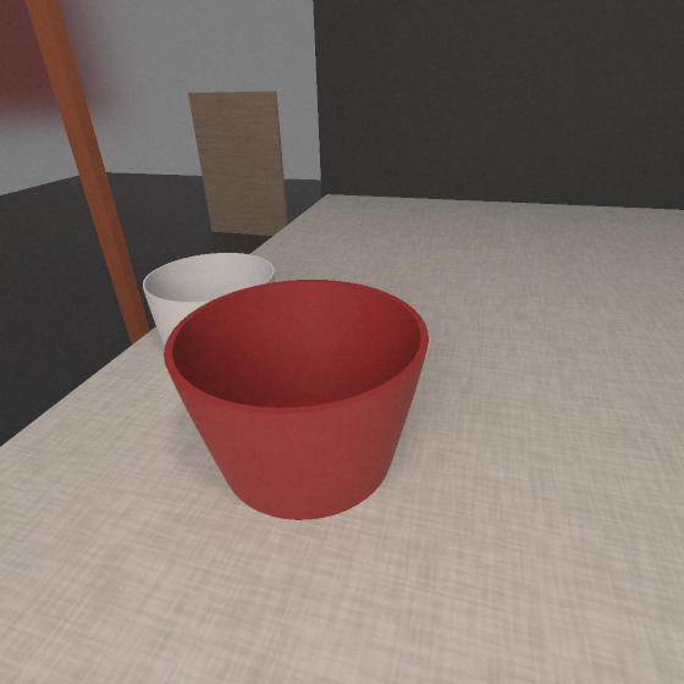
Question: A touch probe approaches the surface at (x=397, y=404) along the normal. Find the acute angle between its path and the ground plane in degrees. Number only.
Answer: 10

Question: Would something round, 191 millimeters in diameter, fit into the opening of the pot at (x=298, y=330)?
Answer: no

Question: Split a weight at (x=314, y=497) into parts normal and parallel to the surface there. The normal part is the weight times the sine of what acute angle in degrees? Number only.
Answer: 11

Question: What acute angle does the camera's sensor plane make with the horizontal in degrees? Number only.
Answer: 59

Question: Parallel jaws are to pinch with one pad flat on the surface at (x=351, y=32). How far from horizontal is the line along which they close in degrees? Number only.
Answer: 0

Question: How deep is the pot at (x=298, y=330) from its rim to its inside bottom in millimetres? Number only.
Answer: 82

